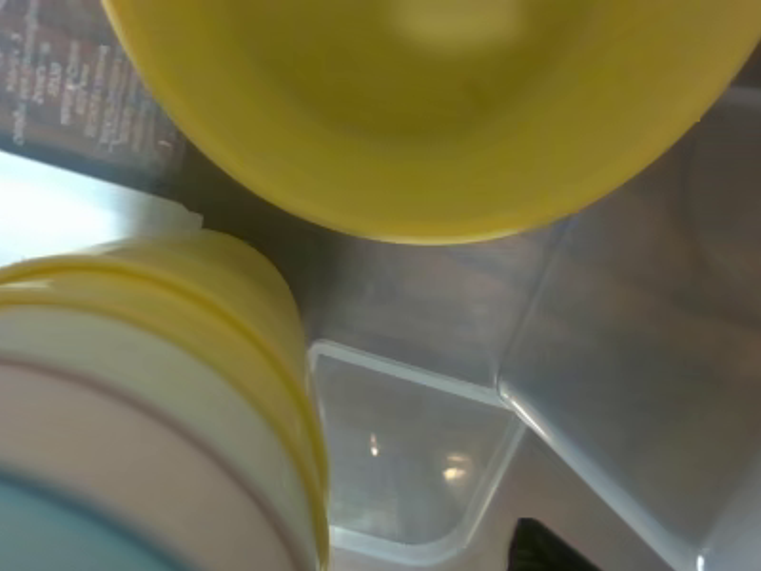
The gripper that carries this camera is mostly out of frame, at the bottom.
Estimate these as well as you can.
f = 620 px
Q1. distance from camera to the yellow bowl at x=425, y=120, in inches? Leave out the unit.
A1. 6.2

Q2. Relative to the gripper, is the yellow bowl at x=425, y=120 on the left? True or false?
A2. false

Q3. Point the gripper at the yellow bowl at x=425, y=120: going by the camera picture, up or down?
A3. up

